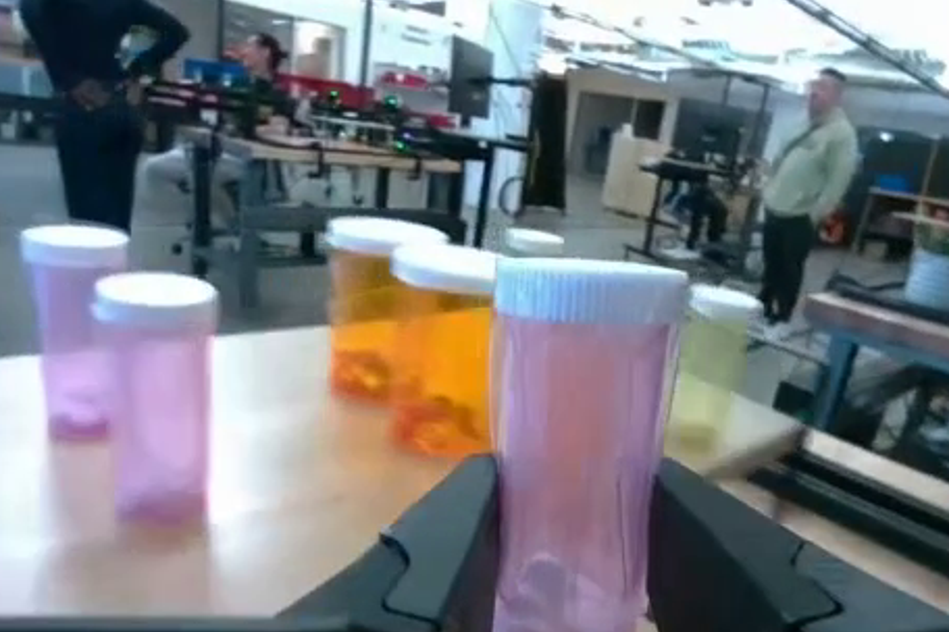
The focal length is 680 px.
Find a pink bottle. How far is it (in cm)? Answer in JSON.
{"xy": [590, 314], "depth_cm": 8.6}
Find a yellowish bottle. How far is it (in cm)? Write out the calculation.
Location: (710, 366)
Edges: (691, 448), (727, 290)
Size in pixels = √((727 − 691)² + (448 − 290)²) = 162 px
Physical size ≈ 6.6 cm
Depth = focal length × physical size / size in pixels = 680 × 6.6 / 162 = 27.7 cm
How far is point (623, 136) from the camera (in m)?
4.759
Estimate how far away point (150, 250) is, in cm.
334.4
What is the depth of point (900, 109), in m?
4.769
